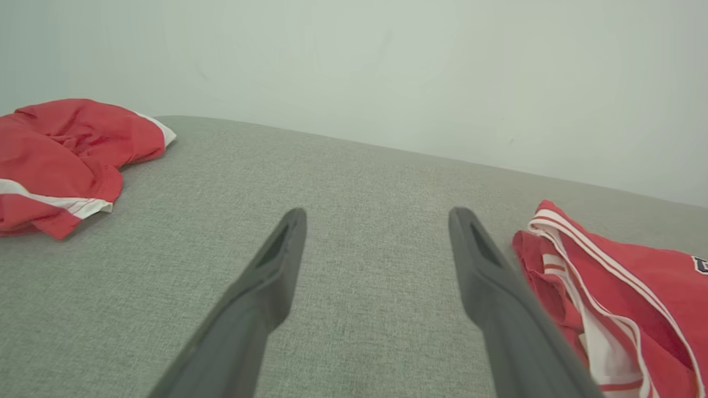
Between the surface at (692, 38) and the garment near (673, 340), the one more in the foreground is the garment near (673, 340).
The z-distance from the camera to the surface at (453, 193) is 0.374 m.
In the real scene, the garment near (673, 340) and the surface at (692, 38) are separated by 0.614 m, point to point.
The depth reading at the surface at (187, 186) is 0.325 m.
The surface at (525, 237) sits 0.283 m from the camera.
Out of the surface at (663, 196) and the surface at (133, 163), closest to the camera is the surface at (133, 163).
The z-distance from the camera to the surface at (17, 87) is 0.676 m.
